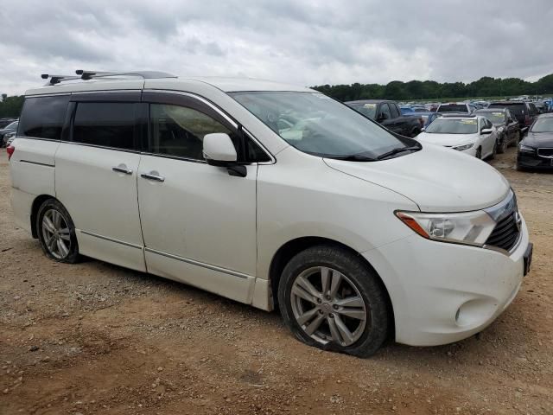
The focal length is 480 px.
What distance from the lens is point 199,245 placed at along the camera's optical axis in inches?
143

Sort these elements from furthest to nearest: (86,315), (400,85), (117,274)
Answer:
(400,85) → (117,274) → (86,315)

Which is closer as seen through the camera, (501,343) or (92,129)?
(501,343)

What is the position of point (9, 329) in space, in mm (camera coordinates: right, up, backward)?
(-2028, -927, -3637)

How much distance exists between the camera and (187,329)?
3576mm

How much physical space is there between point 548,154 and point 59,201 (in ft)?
35.8

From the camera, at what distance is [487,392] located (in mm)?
2781

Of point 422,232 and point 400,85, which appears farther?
point 400,85

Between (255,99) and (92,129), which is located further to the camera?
(92,129)

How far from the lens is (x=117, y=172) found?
4.08 m

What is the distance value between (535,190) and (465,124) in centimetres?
419

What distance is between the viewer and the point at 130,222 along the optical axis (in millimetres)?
4074

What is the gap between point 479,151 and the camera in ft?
40.7

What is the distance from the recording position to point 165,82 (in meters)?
3.87

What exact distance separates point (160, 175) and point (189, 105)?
593mm

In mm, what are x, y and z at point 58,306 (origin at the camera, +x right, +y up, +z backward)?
(-1834, -832, -4031)

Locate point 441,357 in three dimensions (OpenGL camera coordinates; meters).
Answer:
(1.09, -0.99, -3.15)

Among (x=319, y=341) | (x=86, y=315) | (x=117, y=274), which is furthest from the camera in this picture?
(x=117, y=274)

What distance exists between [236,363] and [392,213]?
55.0 inches

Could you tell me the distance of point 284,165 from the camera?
321 centimetres

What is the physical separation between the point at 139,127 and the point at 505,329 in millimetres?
3255

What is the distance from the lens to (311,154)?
10.6 ft

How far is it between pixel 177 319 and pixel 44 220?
2.28 meters
